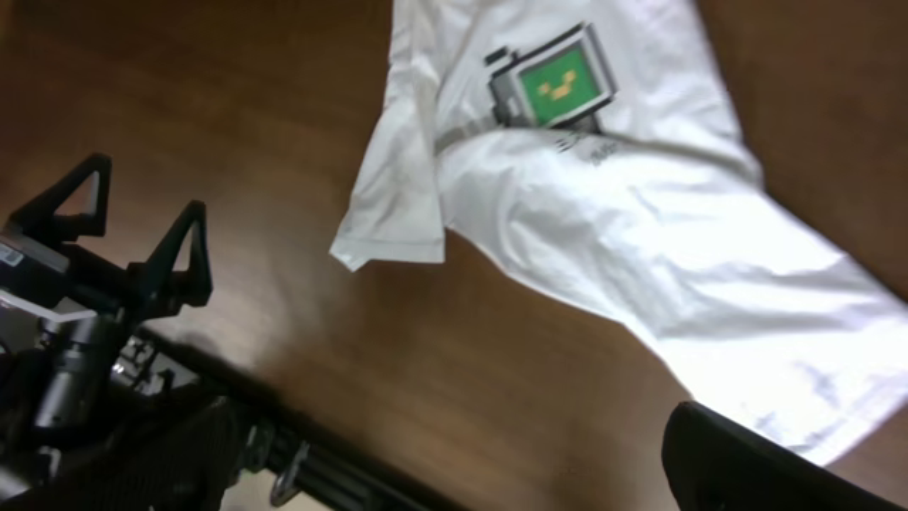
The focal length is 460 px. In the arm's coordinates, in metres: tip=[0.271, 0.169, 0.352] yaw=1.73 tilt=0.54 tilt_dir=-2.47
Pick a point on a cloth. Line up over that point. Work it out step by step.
Cloth: at (556, 146)
Spot straight below the gripper: (557, 303)
Gap right in the picture ≈ 0.000 m
Gap up in the picture ≈ 0.150 m
Picture right, in the arm's axes = (cos(yaw), sin(yaw)) = (cos(1.73), sin(1.73)) = (-0.159, 0.987)
Picture up, in the arm's axes = (-sin(yaw), cos(yaw)) = (-0.987, -0.159)
Move = gap right × picture right + gap up × picture up = 0.000 × (-0.159, 0.987) + 0.150 × (-0.987, -0.159) = (-0.148, -0.024) m
Goal = tip + move = (0.271, 0.169) + (-0.148, -0.024) = (0.123, 0.145) m
Length of the move = √((-0.148)² + (-0.024)²) = 0.150 m
Lined up already (within 0.02 m)? 0.150 ≥ 0.02, so no
